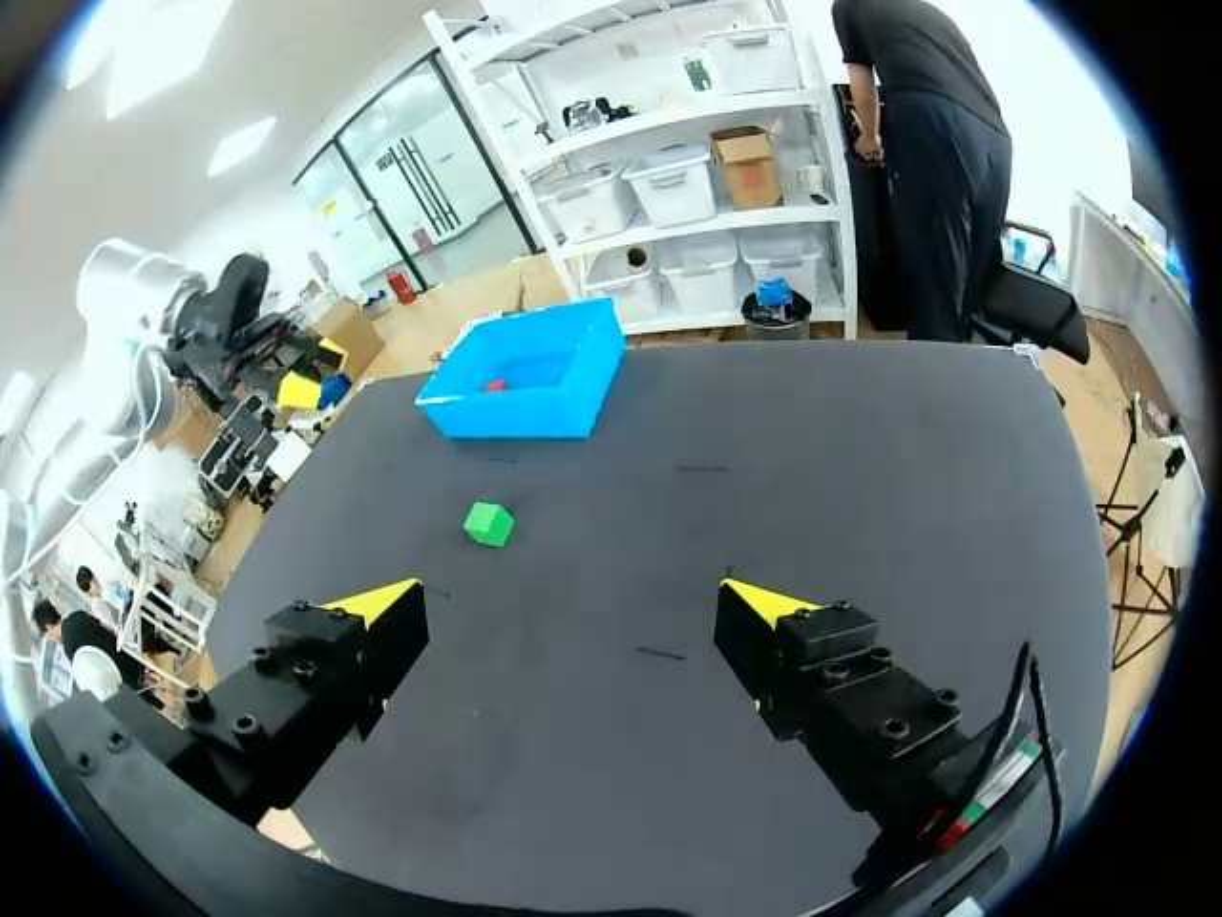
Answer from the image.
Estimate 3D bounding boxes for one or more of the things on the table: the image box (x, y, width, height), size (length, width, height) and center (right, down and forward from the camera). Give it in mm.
- green cube: [464, 502, 52, 46], [35, 35, 28], [-109, 65, 359] mm

